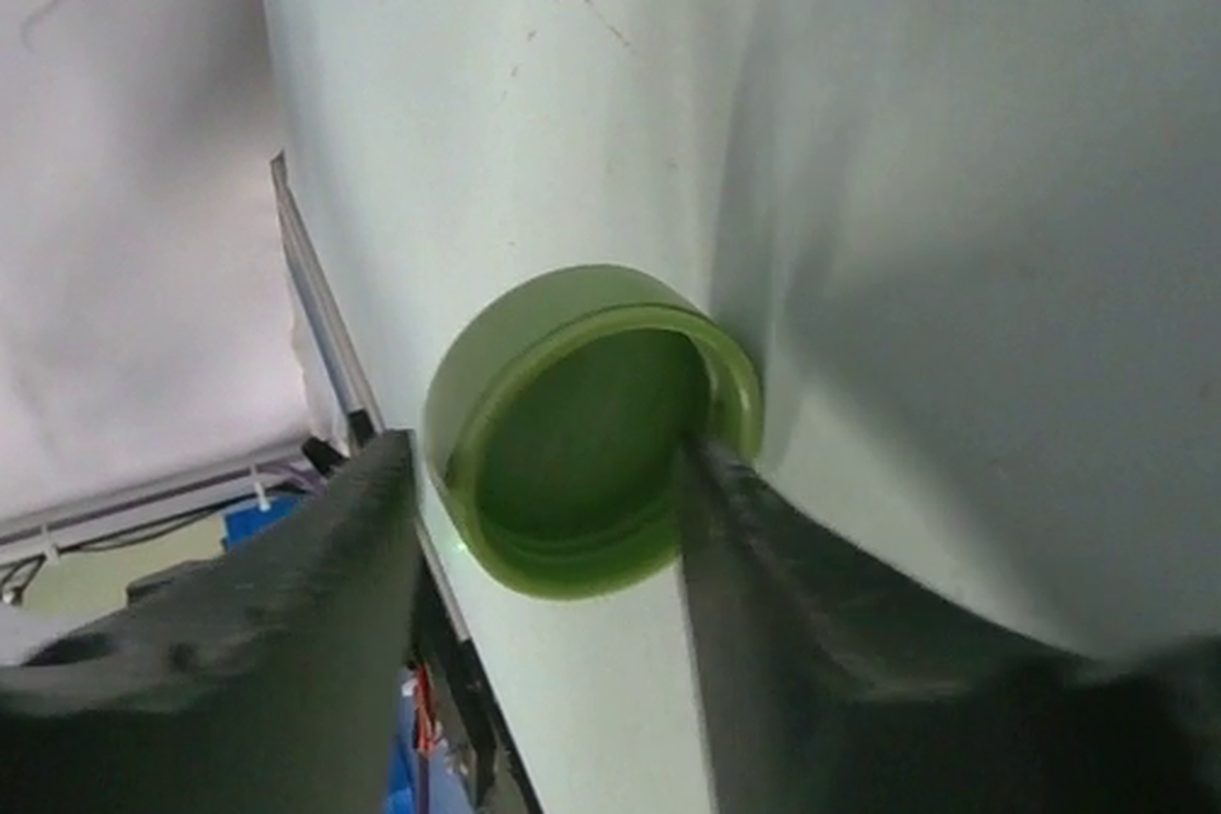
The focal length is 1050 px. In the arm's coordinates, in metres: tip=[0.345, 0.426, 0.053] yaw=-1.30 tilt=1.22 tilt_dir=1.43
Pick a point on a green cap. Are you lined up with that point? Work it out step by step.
Green cap: at (594, 432)
Where the gripper would land if lowered vertically: (547, 446)
Offset right in the picture ≈ -0.002 m
Offset up in the picture ≈ 0.000 m
Picture right, in the arm's axes = (cos(yaw), sin(yaw)) = (cos(-1.30), sin(-1.30)) = (0.267, -0.964)
Picture up, in the arm's axes = (-sin(yaw), cos(yaw)) = (0.964, 0.267)
Move = offset right × picture right + offset up × picture up = -0.002 × (0.267, -0.964) + 0.000 × (0.964, 0.267) = (-0.001, 0.002) m
New position = tip + move = (0.345, 0.426) + (-0.001, 0.002) = (0.344, 0.428) m
Distance to move = √((-0.001)² + 0.002²) = 0.002 m
Lined up (within 0.02 m)? 0.002 < 0.02, so yes
